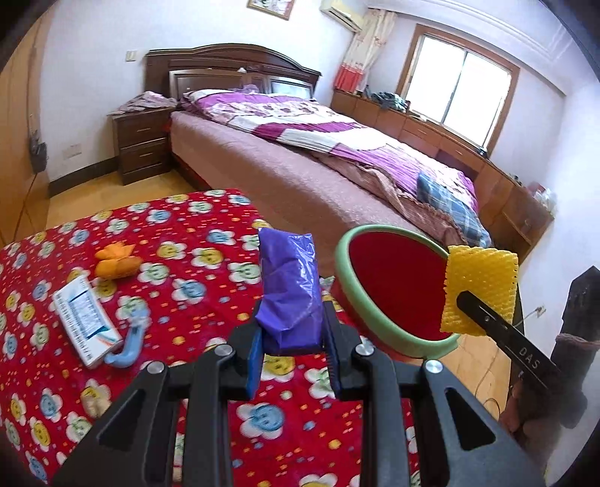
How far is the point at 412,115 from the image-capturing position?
98.27 inches

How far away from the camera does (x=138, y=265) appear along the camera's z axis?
0.23 m

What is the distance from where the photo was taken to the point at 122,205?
43.94 inches

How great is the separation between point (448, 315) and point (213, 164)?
1170 millimetres

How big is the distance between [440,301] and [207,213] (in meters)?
0.44

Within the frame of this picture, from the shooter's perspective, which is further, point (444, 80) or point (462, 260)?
point (444, 80)

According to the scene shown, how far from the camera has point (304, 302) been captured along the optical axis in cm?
10.5

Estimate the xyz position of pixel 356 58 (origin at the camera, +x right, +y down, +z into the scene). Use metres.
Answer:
(0.839, -2.695, 2.366)

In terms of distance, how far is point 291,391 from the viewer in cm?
18.0

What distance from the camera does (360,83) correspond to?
2.63 metres

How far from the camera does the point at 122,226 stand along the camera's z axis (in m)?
0.28

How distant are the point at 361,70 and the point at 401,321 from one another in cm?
341.4

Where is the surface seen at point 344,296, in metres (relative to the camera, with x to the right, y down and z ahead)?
(0.057, 0.059, 0.272)

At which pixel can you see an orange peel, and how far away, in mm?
(116, 260), 206 mm

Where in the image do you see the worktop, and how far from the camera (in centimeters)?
[195,240], 29.7 centimeters

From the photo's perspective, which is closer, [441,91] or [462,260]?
[462,260]

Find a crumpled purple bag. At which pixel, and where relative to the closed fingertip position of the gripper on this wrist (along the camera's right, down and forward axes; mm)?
[291, 289], offset (-3, -15, -21)

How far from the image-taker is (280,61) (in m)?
1.85

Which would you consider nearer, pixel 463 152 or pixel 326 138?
pixel 326 138

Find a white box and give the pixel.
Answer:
(84, 322)

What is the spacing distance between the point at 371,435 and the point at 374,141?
5.571 ft
